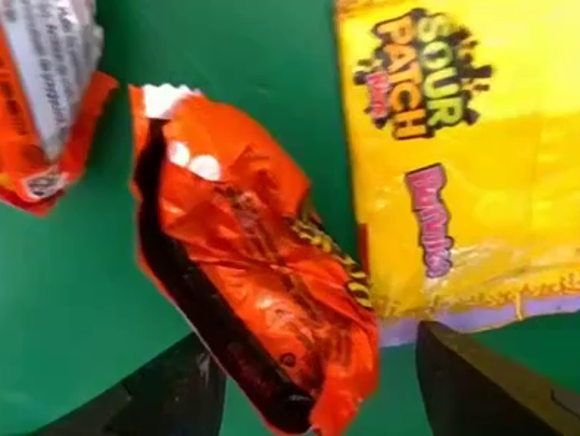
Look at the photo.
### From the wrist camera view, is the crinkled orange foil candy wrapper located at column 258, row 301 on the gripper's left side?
Yes.

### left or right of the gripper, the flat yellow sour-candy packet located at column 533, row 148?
Right.

